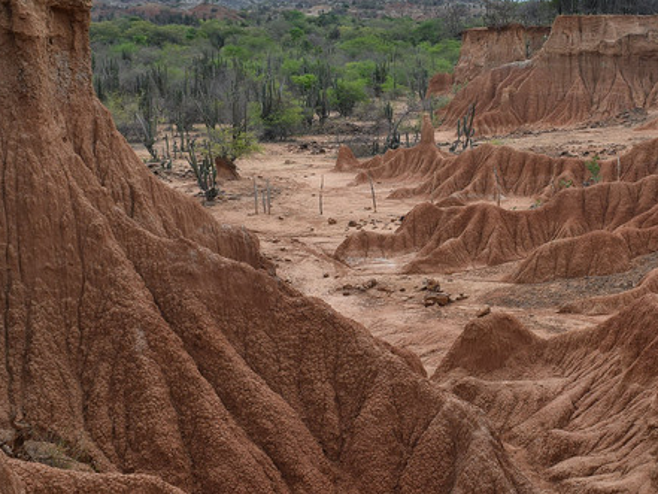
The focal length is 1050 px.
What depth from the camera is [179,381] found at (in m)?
12.6

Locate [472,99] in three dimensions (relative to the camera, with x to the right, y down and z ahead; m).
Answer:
(8.62, -8.93, 62.48)

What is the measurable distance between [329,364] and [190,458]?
2289 mm

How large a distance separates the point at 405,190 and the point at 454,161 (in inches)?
97.3

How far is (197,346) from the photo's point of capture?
13.0 meters

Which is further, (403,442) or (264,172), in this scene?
(264,172)

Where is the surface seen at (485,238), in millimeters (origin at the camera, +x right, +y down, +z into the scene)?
(5085, -287, 33725)

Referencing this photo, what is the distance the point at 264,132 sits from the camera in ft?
210

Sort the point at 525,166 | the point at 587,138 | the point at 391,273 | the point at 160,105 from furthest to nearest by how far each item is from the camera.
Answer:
the point at 160,105 > the point at 587,138 > the point at 525,166 > the point at 391,273

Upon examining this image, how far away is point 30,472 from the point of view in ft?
32.8

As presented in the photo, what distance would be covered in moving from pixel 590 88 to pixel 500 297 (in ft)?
104

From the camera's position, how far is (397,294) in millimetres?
30111

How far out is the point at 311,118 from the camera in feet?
218

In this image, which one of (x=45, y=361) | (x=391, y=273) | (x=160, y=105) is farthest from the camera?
(x=160, y=105)

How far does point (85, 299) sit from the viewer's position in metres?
12.8

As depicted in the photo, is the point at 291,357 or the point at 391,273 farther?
the point at 391,273

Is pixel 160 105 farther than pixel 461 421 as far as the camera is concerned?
Yes

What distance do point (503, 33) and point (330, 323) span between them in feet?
184

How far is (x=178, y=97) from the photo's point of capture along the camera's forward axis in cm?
6576

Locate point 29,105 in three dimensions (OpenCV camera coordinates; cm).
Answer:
(-348, -169, 1300)

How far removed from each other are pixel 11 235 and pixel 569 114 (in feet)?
154

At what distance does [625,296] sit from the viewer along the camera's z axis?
24760mm

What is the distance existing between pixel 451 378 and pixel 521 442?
3249 mm
